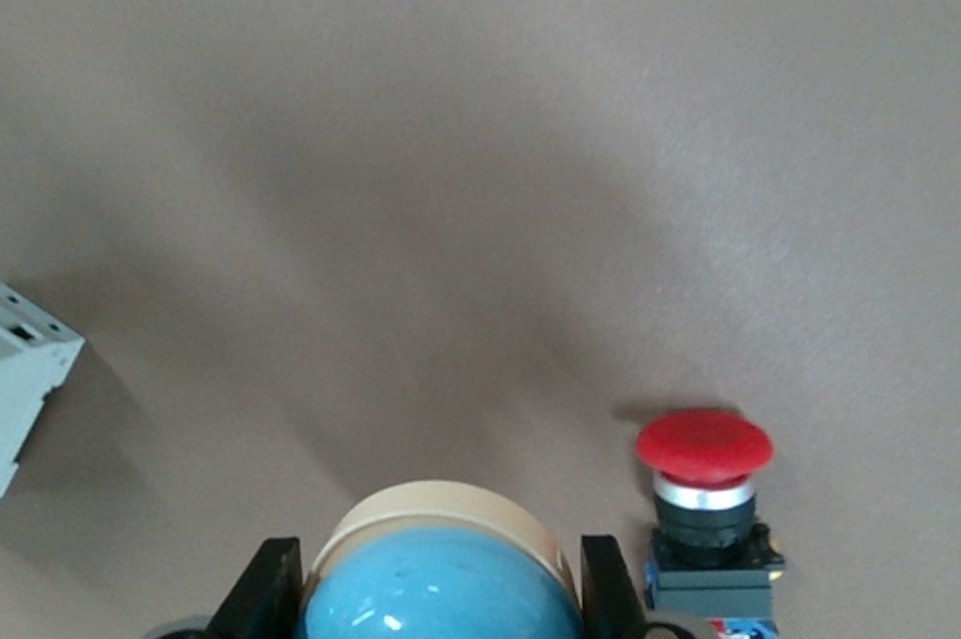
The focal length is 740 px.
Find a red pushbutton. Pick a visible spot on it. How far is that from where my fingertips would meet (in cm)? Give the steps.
Where the fingertips would meet: at (439, 567), depth ~ 16.4 cm
Red pushbutton: at (708, 449), depth ~ 20.5 cm
Ahead = object depth - fingertip depth = 20.5 - 16.4 = 4.1 cm
Right of the fingertips ~ 7.2 cm
Down from the fingertips ~ -1.8 cm
Distance = sqrt(ahead**2 + right**2 + down**2) = sqrt(4.1**2 + 7.2**2 + (-1.8)**2) = 8.5 cm
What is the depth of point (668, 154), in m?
0.22
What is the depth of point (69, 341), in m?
0.25
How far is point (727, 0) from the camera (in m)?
0.21
